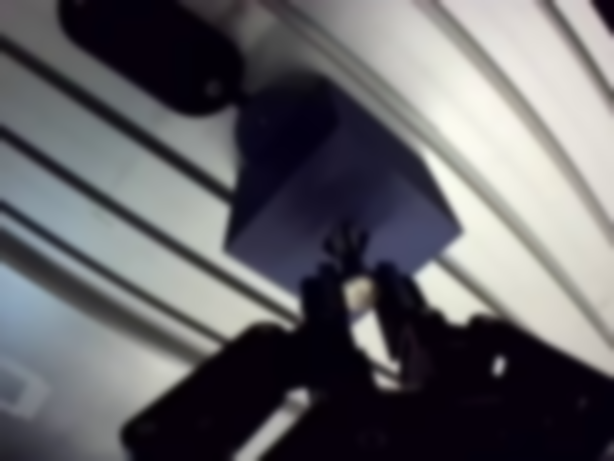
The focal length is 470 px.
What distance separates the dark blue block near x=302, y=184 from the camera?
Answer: 180 mm
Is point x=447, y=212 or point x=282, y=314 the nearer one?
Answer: point x=447, y=212
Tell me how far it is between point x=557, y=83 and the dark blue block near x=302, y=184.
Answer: 165 mm
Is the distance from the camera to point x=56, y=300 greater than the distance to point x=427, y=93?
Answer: yes
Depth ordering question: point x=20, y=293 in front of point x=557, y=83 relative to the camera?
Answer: no
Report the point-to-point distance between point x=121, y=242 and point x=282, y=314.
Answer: 117 mm
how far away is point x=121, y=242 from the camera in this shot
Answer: 277 mm
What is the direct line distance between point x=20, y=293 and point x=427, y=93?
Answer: 291 mm
